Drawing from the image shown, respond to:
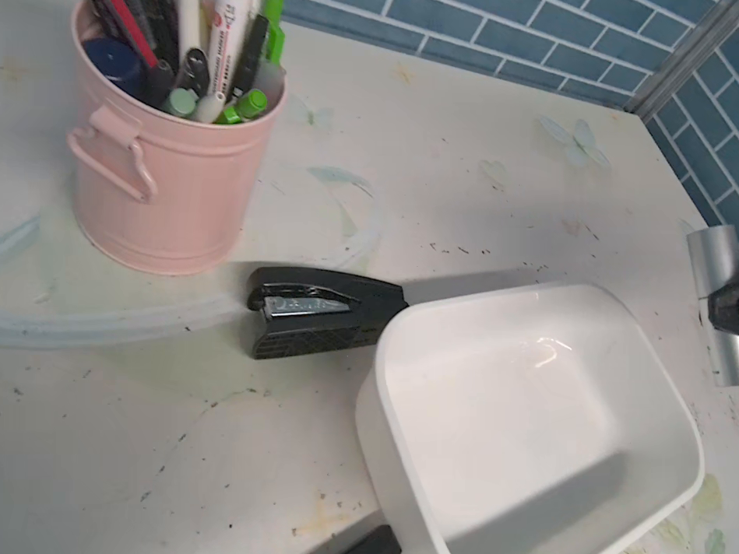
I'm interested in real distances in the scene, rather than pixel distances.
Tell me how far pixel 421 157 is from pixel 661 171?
437 mm

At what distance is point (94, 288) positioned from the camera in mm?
320

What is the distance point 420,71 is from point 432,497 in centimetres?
42.1

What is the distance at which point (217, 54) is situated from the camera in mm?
289

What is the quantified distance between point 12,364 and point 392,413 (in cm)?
18.4

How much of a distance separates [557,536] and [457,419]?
0.100 meters

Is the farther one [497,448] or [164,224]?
[497,448]

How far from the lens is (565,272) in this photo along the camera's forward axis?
49.7cm

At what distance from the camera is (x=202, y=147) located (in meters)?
0.265

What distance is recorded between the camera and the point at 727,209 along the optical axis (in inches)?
27.51

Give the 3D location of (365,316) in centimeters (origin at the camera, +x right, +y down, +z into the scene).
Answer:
(0.0, 2.5, 34.1)

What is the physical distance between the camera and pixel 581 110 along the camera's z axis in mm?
702

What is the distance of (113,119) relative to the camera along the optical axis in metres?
0.254

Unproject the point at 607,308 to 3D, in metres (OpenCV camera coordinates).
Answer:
(0.192, 0.025, 0.393)

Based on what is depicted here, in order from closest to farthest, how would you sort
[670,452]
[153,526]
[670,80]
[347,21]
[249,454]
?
1. [153,526]
2. [249,454]
3. [670,452]
4. [347,21]
5. [670,80]

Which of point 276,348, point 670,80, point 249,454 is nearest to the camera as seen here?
point 249,454

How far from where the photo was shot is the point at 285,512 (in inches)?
11.55

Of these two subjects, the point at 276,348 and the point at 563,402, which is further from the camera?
the point at 563,402

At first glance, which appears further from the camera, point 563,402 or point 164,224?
point 563,402

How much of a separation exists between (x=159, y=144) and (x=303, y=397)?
154 mm

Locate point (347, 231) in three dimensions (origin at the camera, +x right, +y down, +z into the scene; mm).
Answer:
(-13, -31, 412)

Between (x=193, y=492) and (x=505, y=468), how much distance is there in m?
0.195

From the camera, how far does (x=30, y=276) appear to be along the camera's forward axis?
0.311 m
